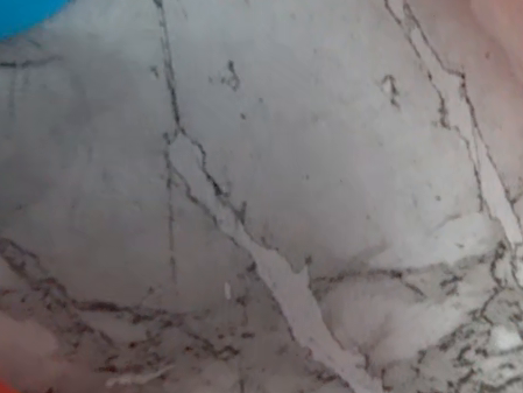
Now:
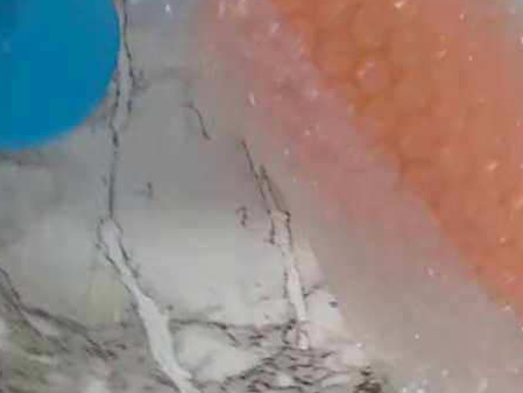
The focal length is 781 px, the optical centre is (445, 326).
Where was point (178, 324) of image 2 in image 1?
[326, 284]
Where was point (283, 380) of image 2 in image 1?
[505, 340]
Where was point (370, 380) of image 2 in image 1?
out of view
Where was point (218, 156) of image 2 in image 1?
out of view
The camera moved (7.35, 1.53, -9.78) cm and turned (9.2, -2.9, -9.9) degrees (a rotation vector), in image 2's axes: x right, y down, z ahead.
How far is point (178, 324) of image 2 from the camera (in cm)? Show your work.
Match in image 1: (326, 284)
Lens distortion: small
Without the rotation = (326, 284) rotated by (-9.2, 2.9, 9.9) degrees = (364, 393)
Parallax in x = 364 - 178 = 186 px
Pixels from centre = 364 - 445 = -81 px
Depth = (focal length · move right - pixels from centre · move ahead) / parallax = (781 · 7.35 - (-81) · (-9.78)) / 186 = (5740.35 - 792.18) / 186 = 4948.17 / 186 = 26.6 cm
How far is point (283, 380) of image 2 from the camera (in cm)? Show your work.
Match in image 1: (505, 340)
Lens distortion: small
Without the rotation = (505, 340) rotated by (-9.2, 2.9, 9.9) degrees = (532, 481)
Parallax in x = 532 - 283 = 249 px
Pixels from centre = 532 - 445 = 87 px
Depth = (focal length · move right - pixels from centre · move ahead) / parallax = (781 · 7.35 - 87 · (-9.78)) / 249 = (5740.35 - (-850.86)) / 249 = 6591.21 / 249 = 26.5 cm
